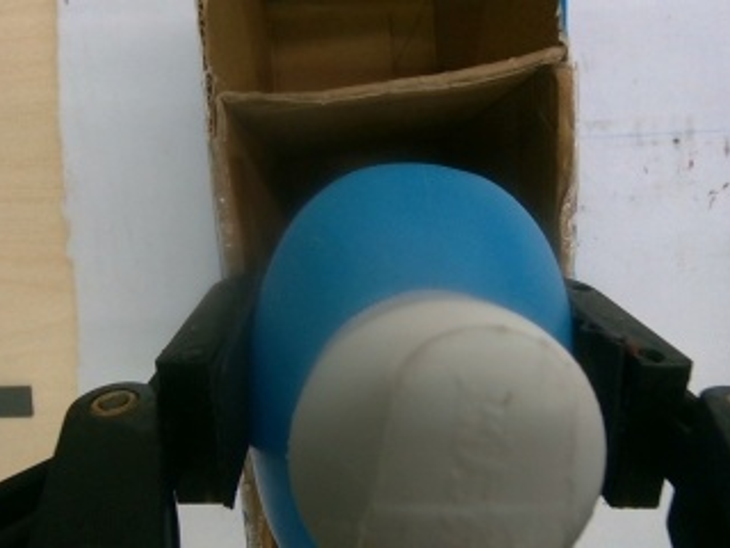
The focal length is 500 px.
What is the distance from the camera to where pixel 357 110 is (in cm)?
15.7

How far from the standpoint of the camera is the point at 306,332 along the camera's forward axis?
0.077 m

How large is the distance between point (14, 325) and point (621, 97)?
0.408 metres

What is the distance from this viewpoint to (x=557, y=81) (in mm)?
137

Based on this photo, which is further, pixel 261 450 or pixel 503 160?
pixel 503 160

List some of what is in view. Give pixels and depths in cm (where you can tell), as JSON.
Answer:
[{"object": "blue bottle", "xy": [414, 284]}, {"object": "cardboard divider", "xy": [384, 87], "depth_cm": 13.8}]

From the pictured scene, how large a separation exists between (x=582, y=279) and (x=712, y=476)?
0.871 ft

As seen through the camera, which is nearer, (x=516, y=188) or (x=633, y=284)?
(x=516, y=188)

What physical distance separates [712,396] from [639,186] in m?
0.276

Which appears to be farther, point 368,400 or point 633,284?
point 633,284

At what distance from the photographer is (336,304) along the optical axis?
0.246 feet

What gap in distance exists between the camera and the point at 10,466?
1.059 feet

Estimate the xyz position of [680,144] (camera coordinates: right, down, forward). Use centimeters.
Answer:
(19.2, -7.8, 30.5)

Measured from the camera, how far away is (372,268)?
0.248ft

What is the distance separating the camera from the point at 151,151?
0.976 ft

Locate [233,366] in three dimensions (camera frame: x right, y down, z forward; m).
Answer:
(-0.021, 0.015, 0.079)

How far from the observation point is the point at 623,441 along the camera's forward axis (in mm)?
76
